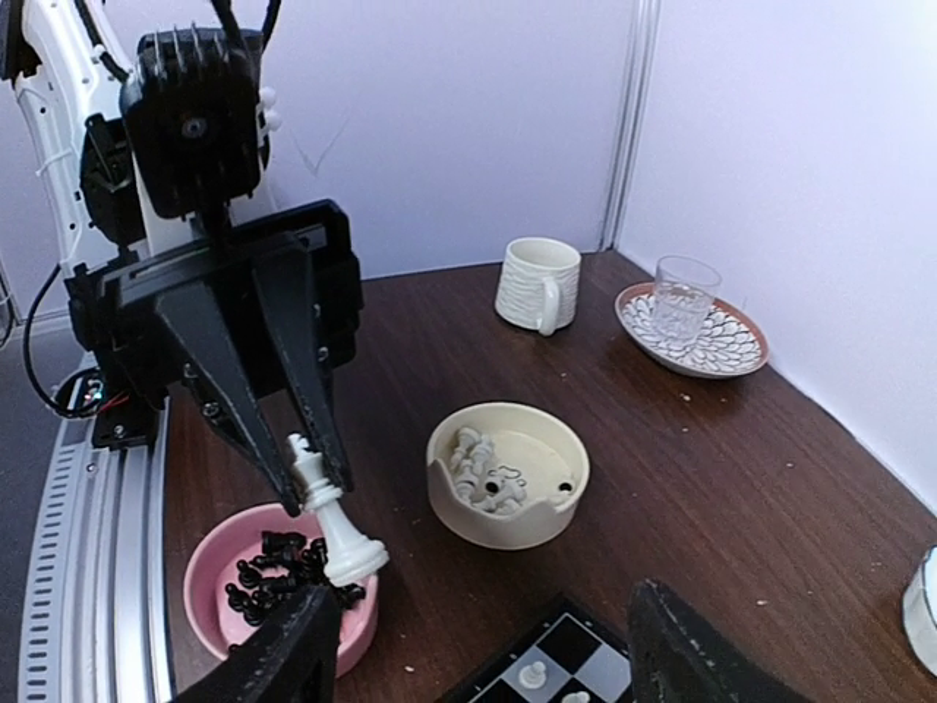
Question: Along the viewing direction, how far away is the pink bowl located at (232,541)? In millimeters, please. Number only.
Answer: 299

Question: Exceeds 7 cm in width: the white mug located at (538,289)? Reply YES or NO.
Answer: YES

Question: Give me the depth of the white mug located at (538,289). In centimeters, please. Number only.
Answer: 56.8

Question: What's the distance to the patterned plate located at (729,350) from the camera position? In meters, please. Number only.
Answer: 0.585

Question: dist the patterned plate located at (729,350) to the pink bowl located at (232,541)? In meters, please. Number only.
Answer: 0.588

